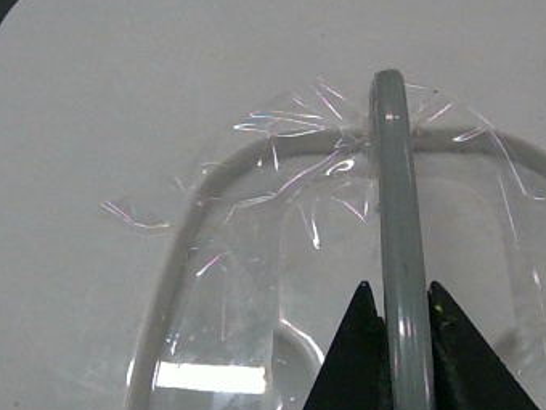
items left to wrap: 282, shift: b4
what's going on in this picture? a black gripper is around a grey rod or handle, over a light-coloured container with crinkly clear plastic film on it, on a pale surface.
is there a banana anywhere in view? no, there isn't
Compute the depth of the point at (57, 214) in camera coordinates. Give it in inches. Looks like 6.0 inches.
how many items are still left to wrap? there are 282 items left to wrap.
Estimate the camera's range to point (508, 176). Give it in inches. It's about 5.6 inches away.
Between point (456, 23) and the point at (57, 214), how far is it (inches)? Approximately 4.5 inches.
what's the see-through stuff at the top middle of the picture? crinkled clear plastic film
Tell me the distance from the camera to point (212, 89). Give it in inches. Point (212, 89) sits about 6.7 inches away.
